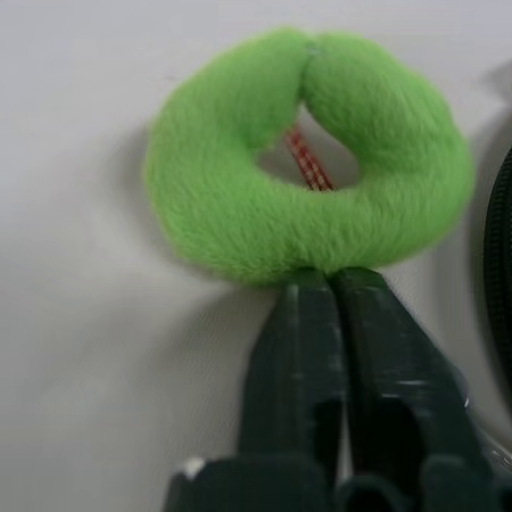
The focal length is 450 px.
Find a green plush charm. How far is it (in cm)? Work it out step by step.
Location: (252, 226)
Edge pixels: (157, 214), (445, 103)
Apparent size = √((445 − 157)² + (214 − 103)²) = 309 px
Real size ≈ 6.7 cm
Distance from the camera = focal length × real size / apparent size = 450 × 6.7 / 309 = 9.8 cm
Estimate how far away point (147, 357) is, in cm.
10.7
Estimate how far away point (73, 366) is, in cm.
10.7
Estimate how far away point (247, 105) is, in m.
0.099
